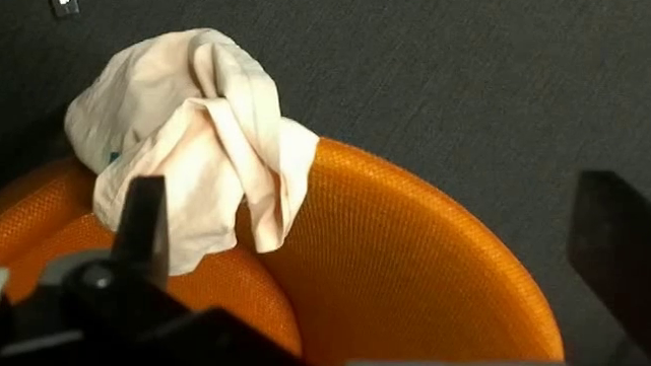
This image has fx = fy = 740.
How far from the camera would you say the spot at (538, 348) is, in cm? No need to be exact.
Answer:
I'd say 74 cm.
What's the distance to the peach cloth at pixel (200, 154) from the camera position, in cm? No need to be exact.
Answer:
54 cm.
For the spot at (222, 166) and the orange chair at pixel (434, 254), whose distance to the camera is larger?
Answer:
The orange chair at pixel (434, 254) is more distant.
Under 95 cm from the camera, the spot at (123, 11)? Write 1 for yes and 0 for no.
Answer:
0
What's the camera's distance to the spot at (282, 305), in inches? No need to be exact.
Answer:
Somewhere near 40 in.
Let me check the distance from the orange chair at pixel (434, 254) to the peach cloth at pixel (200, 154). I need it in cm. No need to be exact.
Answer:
It's about 26 cm.
